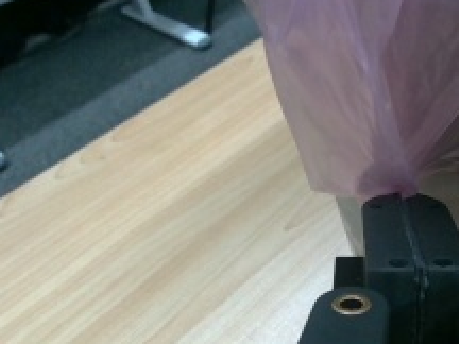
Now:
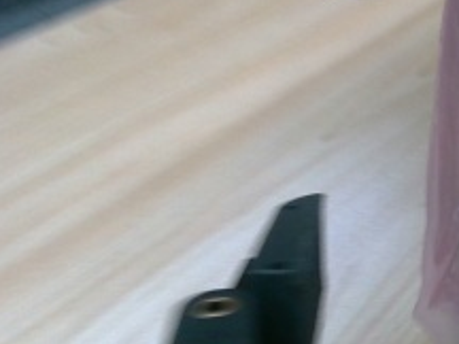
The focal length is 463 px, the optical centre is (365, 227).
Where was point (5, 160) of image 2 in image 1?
[27, 283]
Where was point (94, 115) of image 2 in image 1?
[97, 234]
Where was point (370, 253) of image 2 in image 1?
hidden
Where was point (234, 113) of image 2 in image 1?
[212, 216]
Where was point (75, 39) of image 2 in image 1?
[80, 171]
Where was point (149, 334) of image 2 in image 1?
out of view
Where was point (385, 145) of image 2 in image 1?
[339, 226]
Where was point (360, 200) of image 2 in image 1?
[319, 278]
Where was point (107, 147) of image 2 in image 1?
[108, 260]
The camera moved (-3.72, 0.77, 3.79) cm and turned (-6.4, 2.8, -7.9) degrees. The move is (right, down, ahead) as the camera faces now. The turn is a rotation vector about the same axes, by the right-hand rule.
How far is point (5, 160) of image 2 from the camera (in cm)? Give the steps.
Same point in image 1: (27, 283)
Lens distortion: too large to triangulate
Depth ≈ 22.2 cm
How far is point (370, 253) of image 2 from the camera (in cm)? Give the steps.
Same point in image 1: hidden, so can't triangulate
Depth ≈ 20.6 cm
